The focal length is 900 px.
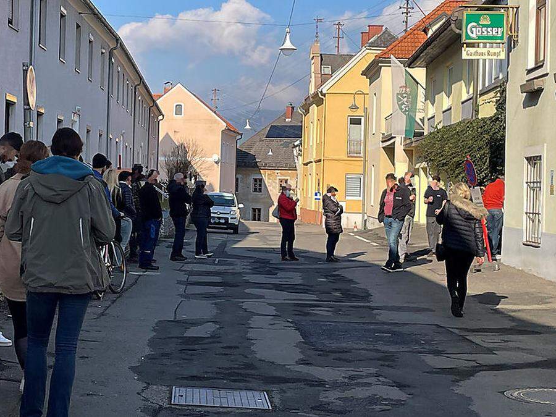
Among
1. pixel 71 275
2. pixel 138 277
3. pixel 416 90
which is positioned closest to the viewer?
pixel 71 275

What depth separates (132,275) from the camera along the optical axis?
16113 millimetres

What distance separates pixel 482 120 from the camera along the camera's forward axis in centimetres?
2218

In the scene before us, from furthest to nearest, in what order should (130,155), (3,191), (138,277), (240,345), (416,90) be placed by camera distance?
1. (130,155)
2. (416,90)
3. (138,277)
4. (240,345)
5. (3,191)

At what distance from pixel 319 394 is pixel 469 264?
17.6 ft

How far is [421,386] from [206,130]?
7289 cm

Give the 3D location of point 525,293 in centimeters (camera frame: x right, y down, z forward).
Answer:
(393, 134, 1443)

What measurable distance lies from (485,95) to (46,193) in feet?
65.3

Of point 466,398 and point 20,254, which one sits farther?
point 466,398

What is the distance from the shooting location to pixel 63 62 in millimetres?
26004

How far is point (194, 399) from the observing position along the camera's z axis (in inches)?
268

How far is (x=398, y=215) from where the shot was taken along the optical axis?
59.9ft

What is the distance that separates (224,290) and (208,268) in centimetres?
394

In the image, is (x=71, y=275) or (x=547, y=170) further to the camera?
(x=547, y=170)

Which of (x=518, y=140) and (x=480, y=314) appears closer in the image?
(x=480, y=314)

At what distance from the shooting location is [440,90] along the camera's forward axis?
3085 centimetres

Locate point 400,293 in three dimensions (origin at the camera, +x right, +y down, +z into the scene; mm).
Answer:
(2024, 1405, 15017)

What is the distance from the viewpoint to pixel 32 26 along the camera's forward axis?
70.6 ft

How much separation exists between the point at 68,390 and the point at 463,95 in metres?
23.0

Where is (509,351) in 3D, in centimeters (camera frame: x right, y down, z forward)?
(243, 149, 951)

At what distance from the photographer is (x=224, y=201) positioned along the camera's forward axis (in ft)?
125

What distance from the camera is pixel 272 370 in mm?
8104

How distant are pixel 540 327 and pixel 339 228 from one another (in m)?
9.88
